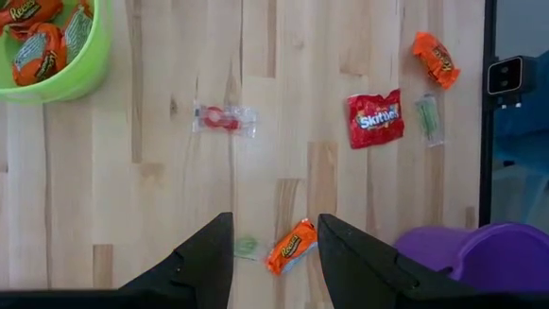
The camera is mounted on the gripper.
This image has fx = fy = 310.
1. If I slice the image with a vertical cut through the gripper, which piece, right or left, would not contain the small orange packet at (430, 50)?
left
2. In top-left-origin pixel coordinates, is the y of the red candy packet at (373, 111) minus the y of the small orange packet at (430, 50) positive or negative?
positive
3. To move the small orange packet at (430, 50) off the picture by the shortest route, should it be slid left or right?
right
